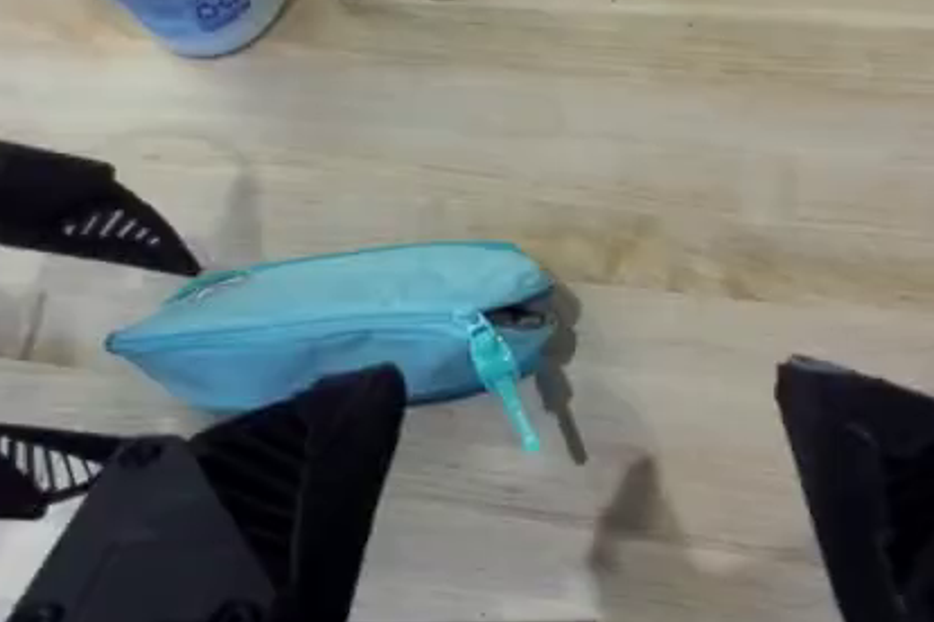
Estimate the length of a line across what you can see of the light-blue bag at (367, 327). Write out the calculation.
Actual size ≈ 19.4 cm
Opposite edges: (166, 303), (540, 349)
Size in the image = √((540 − 166)² + (349 − 303)²) = 377 px
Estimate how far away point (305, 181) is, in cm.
52.4
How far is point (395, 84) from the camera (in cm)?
53.5
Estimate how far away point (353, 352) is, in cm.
39.9
